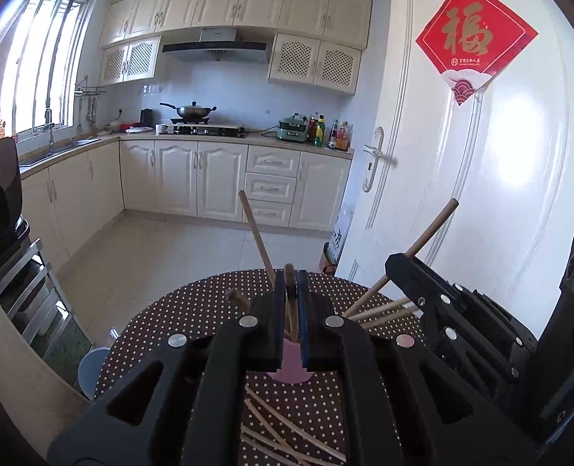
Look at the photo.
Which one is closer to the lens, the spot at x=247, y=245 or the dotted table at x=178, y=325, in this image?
the dotted table at x=178, y=325
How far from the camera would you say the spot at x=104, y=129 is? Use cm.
161.7 cm
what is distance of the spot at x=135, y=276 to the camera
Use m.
1.187 m
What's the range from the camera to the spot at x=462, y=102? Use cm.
34.6 cm
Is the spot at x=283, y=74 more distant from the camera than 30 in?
yes
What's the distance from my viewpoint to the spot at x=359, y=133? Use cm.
156.3 cm
